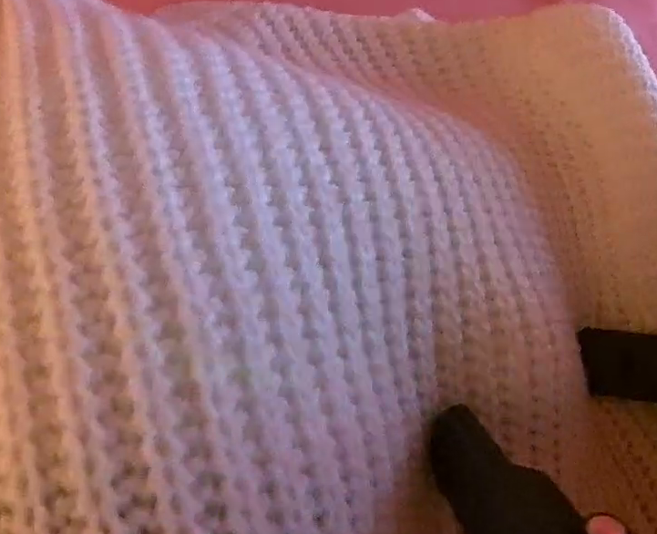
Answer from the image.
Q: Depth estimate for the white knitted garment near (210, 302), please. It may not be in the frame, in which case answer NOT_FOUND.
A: 0.087 m
